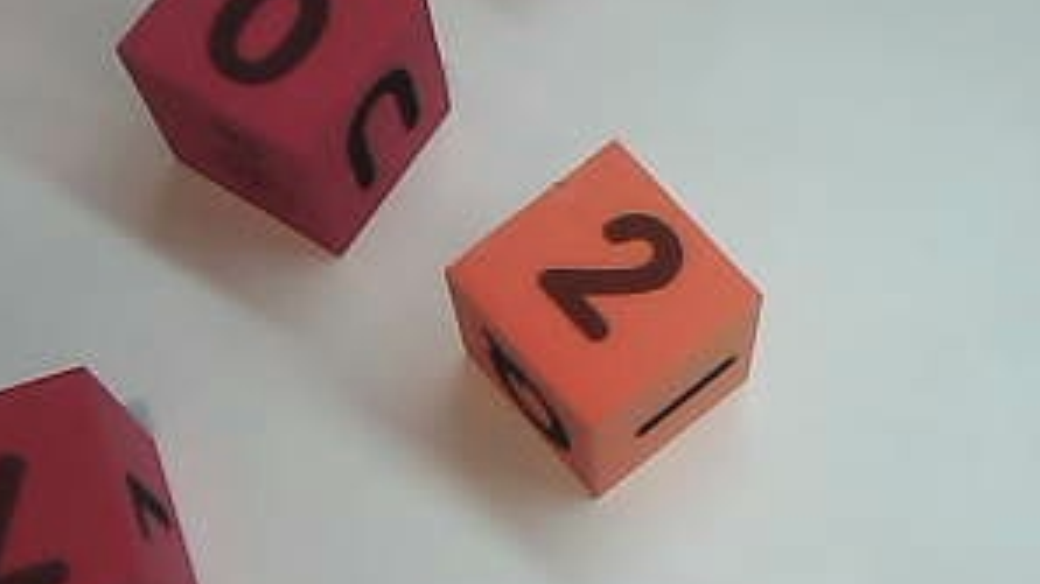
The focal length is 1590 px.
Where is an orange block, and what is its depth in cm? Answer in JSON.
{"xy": [611, 316], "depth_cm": 34.9}
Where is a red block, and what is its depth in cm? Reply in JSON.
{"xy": [19, 515], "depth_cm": 32.8}
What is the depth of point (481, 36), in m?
0.423
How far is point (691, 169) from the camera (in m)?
0.417
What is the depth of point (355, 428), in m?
0.391
